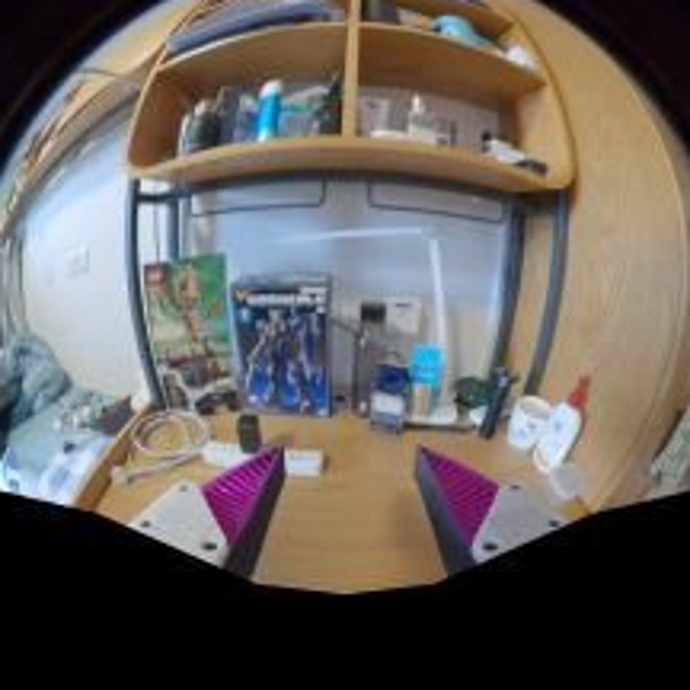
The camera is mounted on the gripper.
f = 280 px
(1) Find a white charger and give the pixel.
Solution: (305, 464)
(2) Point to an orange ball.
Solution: I don't see the orange ball anywhere in the frame.
